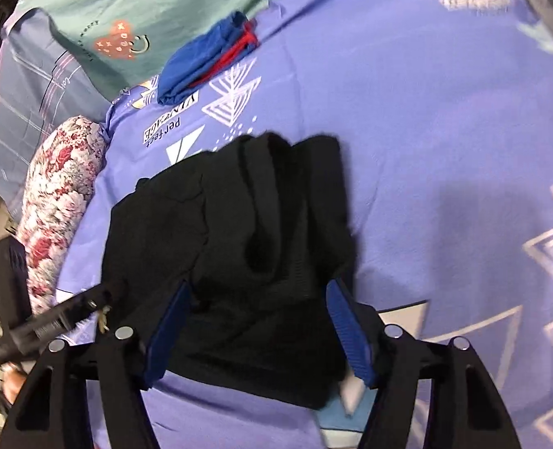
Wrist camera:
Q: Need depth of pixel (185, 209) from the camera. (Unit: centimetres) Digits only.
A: 18.3
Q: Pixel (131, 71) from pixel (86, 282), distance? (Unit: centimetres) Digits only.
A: 62.3
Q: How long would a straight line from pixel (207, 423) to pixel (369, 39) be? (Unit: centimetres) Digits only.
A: 43.1
